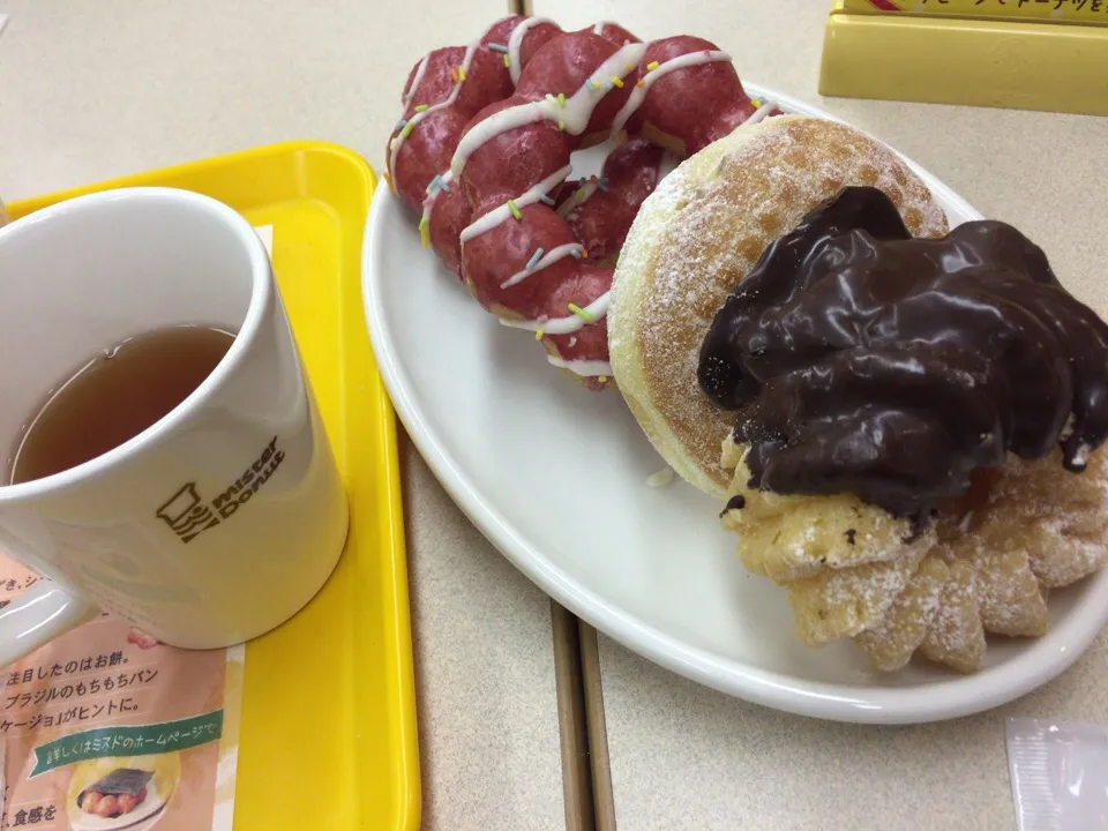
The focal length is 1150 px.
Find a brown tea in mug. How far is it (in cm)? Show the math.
Pixel: (115, 397)
Endpoints: (7, 471), (222, 330)
Size in the image = √((222 − 7)² + (471 − 330)²) = 257 px
True size ≈ 6.3 cm
Depth = focal length × true size ÷ size in the image = 1150 × 6.3 ÷ 257 = 28.2 cm
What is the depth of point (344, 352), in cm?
36.1
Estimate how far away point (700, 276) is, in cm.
29.1
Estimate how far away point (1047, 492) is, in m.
0.270
